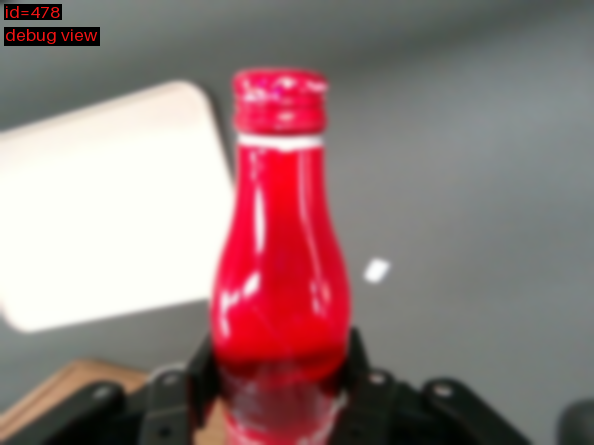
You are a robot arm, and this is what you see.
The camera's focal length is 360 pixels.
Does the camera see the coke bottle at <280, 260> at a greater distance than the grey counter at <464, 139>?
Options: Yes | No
No
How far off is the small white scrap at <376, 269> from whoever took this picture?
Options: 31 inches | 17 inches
17 inches
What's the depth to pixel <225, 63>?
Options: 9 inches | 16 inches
16 inches
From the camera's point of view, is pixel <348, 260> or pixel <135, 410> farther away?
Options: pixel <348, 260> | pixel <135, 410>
pixel <348, 260>
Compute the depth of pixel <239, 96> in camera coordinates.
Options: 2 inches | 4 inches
4 inches
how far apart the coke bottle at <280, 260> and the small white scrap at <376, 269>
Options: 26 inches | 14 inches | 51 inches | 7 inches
14 inches
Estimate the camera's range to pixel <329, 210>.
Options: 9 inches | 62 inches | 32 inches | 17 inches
17 inches
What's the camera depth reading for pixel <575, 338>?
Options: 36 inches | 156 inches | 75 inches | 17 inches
17 inches
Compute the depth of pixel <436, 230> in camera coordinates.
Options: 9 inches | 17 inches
17 inches
